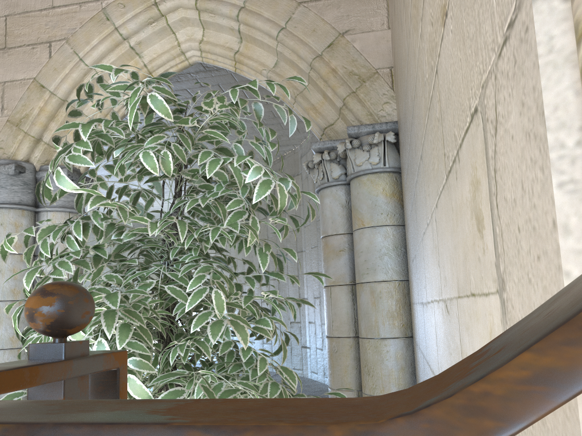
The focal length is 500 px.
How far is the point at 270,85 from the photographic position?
3.80 ft

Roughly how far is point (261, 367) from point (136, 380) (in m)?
0.23

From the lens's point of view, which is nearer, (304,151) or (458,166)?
(458,166)

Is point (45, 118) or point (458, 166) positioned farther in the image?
point (45, 118)

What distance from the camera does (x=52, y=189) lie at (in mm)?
1158

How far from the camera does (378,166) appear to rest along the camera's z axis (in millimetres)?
2131

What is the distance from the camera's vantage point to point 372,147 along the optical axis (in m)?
2.14

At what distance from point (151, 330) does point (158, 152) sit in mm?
430

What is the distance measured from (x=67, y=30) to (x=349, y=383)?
2261mm

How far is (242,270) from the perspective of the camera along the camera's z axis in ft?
29.4

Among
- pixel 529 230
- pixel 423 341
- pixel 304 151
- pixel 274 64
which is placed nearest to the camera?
pixel 529 230

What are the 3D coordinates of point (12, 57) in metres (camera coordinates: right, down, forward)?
(-1.47, -0.98, 2.66)

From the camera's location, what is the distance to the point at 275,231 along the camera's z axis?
3.43 ft

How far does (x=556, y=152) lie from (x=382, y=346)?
1918mm

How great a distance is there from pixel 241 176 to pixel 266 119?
5.43m

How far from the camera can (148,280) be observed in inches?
36.9

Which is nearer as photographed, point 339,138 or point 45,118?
point 339,138

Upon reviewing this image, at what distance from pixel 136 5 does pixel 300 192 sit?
6.52ft

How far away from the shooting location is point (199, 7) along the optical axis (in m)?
2.49

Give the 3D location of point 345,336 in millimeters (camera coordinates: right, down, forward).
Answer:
(244, 422, 2236)

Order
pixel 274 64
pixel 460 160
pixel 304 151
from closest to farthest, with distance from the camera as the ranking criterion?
pixel 460 160 → pixel 274 64 → pixel 304 151

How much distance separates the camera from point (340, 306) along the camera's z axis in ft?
7.43

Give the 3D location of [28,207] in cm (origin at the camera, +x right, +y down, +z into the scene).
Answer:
(-134, -17, 256)
